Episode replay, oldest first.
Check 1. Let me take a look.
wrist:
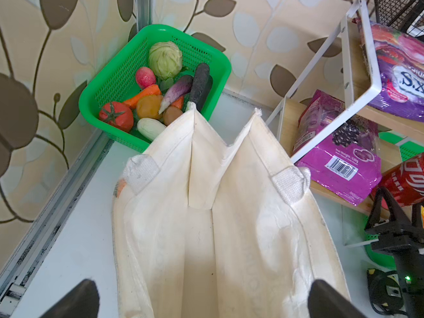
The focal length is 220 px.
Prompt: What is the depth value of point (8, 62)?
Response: 28.3 centimeters

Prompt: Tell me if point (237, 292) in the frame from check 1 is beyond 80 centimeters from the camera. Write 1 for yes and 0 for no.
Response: 0

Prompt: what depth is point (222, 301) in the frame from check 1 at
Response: 39.2 centimeters

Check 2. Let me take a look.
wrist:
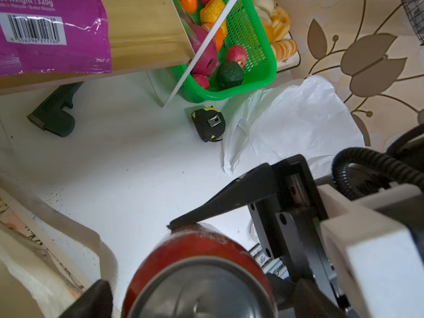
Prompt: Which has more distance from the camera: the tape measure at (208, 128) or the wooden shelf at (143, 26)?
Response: the tape measure

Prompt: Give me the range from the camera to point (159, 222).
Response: 42.1 centimeters

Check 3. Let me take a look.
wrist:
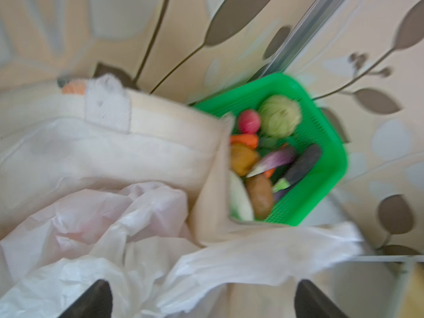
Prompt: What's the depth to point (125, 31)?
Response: 16.7 centimeters

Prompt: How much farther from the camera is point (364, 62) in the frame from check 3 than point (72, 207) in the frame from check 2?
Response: 8.2 centimeters

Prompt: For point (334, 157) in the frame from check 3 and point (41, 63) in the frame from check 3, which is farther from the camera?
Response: point (334, 157) in the frame from check 3

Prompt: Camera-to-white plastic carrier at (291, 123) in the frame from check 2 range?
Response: 66.0 centimeters

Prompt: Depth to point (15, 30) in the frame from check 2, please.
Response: 19.1 centimeters

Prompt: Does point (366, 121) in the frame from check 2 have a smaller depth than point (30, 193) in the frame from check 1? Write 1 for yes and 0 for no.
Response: 0

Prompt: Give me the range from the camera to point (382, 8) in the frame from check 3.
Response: 39.4 centimeters

